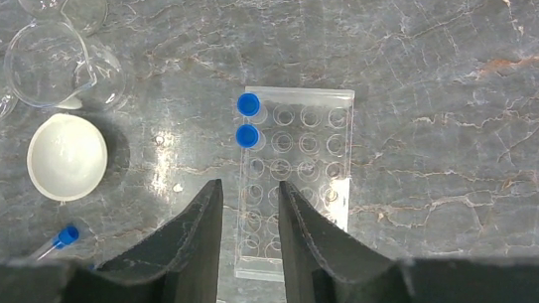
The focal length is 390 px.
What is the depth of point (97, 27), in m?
0.318
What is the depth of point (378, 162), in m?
0.292
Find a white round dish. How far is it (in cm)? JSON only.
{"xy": [68, 148], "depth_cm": 30.1}
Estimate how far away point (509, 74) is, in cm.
28.5
